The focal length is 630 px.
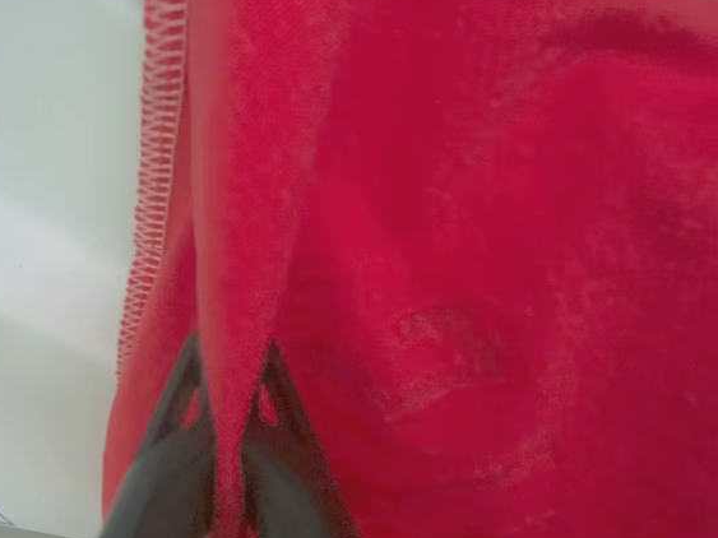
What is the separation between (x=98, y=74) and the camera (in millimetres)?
115

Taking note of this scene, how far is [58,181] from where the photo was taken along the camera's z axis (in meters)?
0.14

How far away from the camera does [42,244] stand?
0.15 m

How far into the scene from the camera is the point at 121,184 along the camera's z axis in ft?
0.45

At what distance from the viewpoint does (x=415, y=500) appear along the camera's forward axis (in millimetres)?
147

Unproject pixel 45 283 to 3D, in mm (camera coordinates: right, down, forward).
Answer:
(-82, 4, 152)

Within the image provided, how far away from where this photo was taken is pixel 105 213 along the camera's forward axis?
0.14 m

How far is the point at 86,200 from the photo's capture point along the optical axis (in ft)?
0.46

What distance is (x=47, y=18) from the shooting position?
10.5cm

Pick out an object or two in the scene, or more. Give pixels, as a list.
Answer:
- clothes [561,244]
